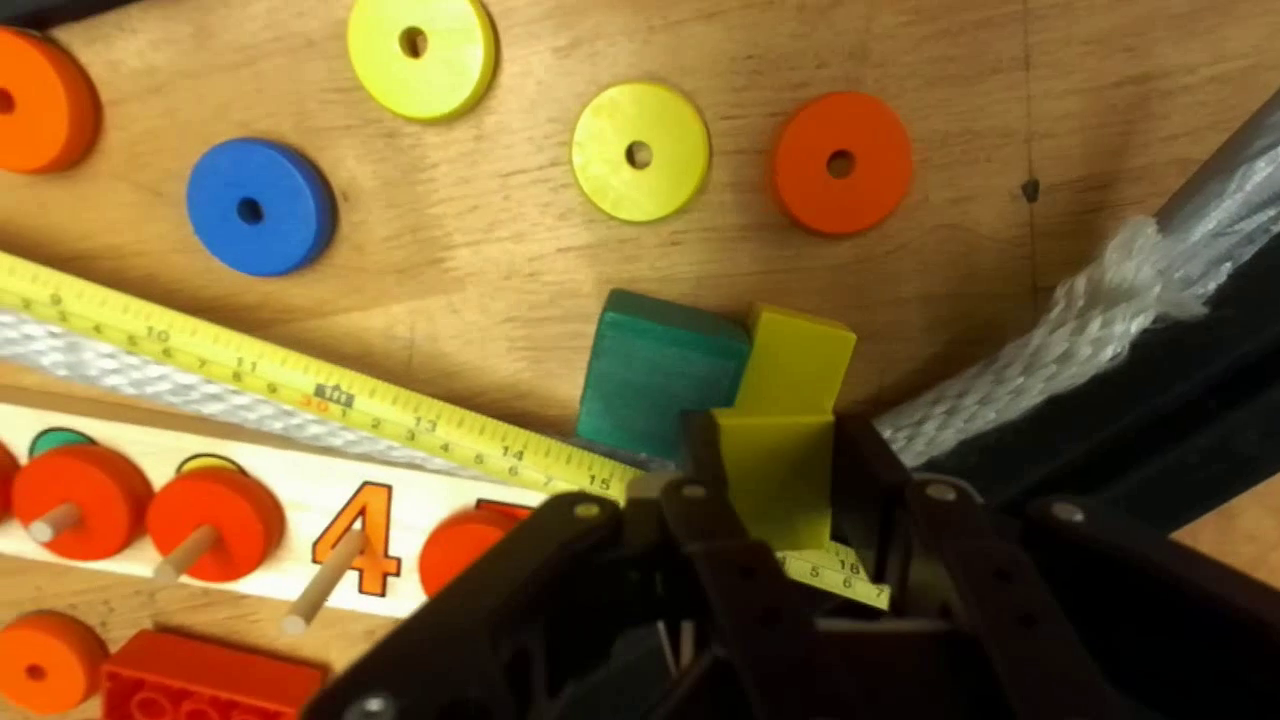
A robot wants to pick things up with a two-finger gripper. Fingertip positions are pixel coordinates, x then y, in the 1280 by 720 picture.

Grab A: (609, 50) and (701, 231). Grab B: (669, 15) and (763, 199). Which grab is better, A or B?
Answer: A

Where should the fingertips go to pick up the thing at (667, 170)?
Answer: [[571, 65], [708, 235]]

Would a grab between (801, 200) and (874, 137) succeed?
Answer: No

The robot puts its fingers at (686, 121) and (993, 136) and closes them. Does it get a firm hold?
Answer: No

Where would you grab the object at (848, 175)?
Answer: [[802, 270], [870, 50]]

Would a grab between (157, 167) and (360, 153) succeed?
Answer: Yes

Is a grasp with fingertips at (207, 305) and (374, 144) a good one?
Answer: No

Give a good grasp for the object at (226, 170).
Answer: [[179, 209], [359, 209]]

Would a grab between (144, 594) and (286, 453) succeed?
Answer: Yes

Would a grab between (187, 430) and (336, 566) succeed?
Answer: No

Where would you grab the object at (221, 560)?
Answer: [[140, 455], [283, 594]]

